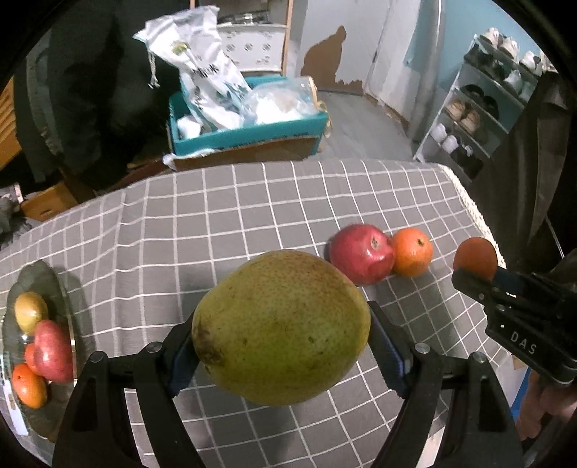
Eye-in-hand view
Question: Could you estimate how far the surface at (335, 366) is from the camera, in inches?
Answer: 2.8in

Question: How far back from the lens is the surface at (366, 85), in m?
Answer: 1.424m

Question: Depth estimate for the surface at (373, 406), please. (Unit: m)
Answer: 0.170m

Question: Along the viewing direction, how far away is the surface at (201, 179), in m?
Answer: 0.272m

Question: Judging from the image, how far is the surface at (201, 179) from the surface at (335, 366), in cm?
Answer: 27.3cm

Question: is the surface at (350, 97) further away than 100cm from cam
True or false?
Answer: true

